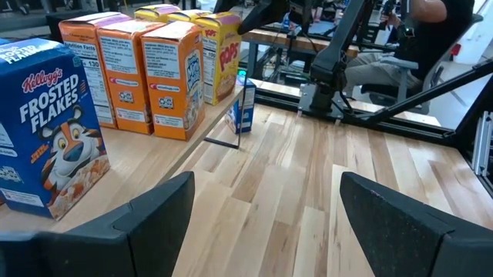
Shift the hand to face the yellow box at pixel <219, 24>: how much over and up or down, in mm? Roughly is fine. Reply in plain English.

Shift 48 millimetres to the left and 88 millimetres up.

Shift the hand to face the orange box at pixel <119, 35>: how much over and up or down, in mm? Roughly is fine. Reply in plain English.

Shift 139 millimetres to the left and 70 millimetres up.

What is the depth gap between the gripper fingertips and the orange box at pixel <119, 35>, along the approach direction only, in mm? Roughly is fine. Reply in plain English.

Estimated 169 millimetres.

how far forward must the claw go to be level with the yellow box at pixel <219, 24>
[mm] Roughly is fine. Reply in plain English.

About 261 millimetres along the axis.

